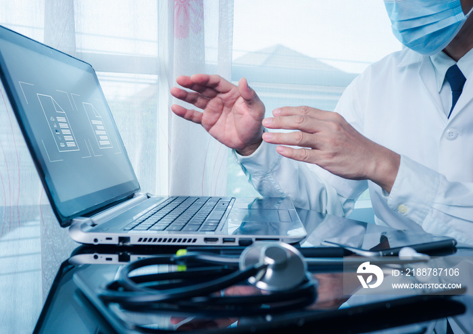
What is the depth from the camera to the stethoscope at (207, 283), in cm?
25.3
